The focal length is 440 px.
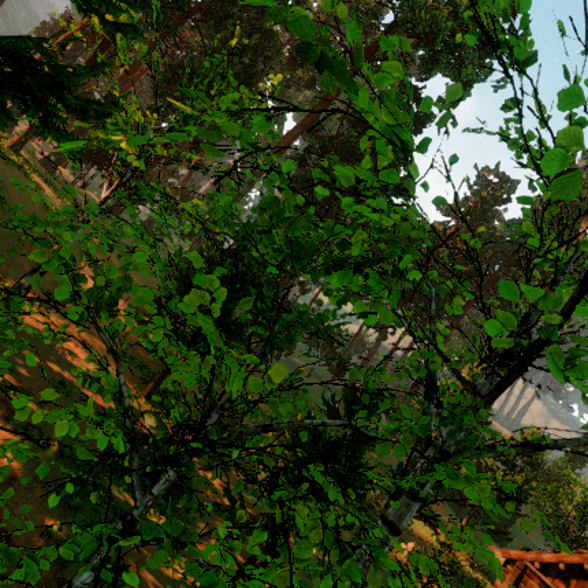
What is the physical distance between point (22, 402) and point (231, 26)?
126ft

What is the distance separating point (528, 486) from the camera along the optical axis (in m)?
27.2

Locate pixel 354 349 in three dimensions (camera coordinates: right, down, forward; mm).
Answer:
(9589, 8198, 69664)

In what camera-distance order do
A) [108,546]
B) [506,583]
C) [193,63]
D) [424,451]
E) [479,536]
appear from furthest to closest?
[479,536] > [193,63] > [506,583] > [424,451] > [108,546]

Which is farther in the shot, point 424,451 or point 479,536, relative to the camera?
point 479,536

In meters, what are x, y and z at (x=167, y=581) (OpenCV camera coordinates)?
(-2.80, 6.31, 10.61)

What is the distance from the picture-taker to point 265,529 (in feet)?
9.69

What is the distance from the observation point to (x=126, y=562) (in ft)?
31.8

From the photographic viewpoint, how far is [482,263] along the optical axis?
5493 centimetres

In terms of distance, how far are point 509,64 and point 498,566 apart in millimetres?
7176

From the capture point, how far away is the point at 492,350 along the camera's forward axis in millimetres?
6848

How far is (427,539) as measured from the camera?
2803 centimetres

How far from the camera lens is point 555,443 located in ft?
22.1

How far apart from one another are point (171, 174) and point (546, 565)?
6184 centimetres

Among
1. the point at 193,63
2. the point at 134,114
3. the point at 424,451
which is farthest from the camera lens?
the point at 193,63

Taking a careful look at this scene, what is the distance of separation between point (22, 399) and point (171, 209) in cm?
991

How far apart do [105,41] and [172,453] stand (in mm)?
27082

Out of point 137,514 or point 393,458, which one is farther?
point 393,458

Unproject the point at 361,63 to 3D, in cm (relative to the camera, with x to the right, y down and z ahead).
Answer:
(62, -213, 379)

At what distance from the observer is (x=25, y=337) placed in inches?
603

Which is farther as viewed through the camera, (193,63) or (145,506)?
(193,63)

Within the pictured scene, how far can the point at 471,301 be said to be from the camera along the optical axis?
58.8 m

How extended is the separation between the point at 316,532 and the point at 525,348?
204 inches
